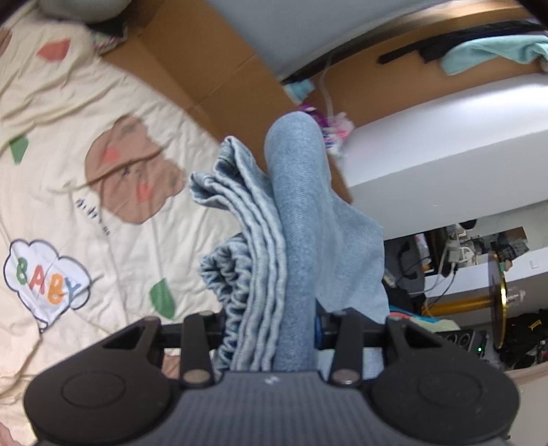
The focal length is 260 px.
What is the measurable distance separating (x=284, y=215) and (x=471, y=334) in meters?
0.28

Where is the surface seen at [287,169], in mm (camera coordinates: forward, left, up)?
(127, -8, 37)

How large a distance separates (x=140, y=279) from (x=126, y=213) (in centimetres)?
12.2

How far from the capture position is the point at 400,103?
689 mm

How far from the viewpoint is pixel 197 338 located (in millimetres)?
82

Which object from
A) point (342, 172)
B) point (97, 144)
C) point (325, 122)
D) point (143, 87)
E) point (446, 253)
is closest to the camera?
point (97, 144)

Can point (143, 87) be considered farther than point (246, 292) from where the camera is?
Yes

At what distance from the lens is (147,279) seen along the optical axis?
0.42m

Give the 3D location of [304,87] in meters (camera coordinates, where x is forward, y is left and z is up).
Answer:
(0.589, -0.089, 0.415)

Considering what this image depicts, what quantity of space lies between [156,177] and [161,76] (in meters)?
0.33

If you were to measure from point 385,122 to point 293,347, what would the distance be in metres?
0.86

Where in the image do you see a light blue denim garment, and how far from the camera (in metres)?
(295, 220), 0.119 metres

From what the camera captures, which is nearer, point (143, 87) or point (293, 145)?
point (293, 145)

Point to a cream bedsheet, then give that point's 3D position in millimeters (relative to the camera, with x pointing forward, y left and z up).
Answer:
(69, 192), at (325, 345, 84)

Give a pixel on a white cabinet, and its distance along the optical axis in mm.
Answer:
[445,144], 493 mm

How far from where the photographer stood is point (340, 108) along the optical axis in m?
0.78

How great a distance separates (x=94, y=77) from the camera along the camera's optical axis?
35.9 cm

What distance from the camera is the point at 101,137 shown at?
0.38 m

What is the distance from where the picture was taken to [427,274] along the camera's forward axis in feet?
3.37

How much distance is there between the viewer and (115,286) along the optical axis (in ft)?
1.20
